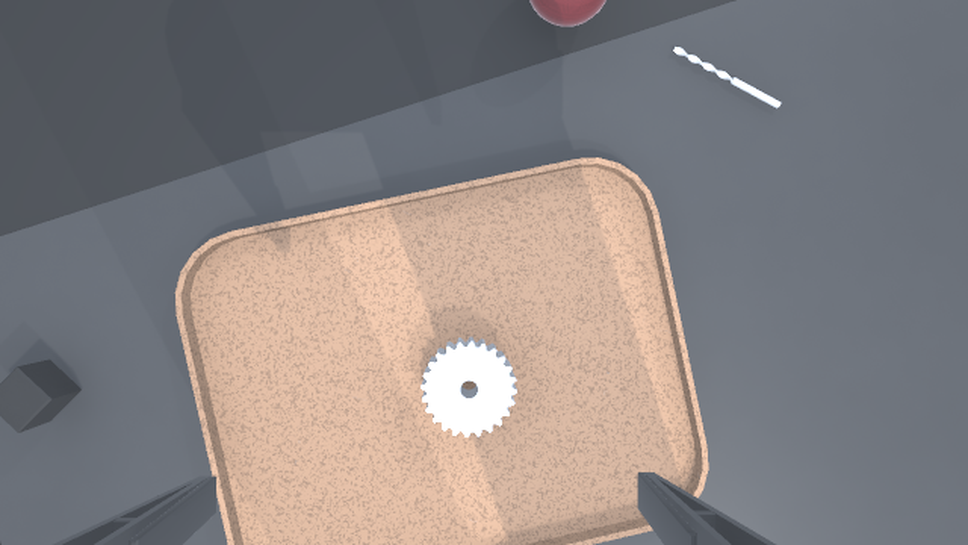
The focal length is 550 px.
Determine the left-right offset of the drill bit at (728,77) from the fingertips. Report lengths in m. 0.140 metres to the right
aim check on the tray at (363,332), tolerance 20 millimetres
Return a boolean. False
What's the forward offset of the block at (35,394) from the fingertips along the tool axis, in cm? Around 11.1 centimetres
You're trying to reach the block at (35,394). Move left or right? Left
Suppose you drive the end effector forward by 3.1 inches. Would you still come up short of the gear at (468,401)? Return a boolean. True
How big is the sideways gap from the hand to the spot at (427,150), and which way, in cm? 1.0 centimetres to the left
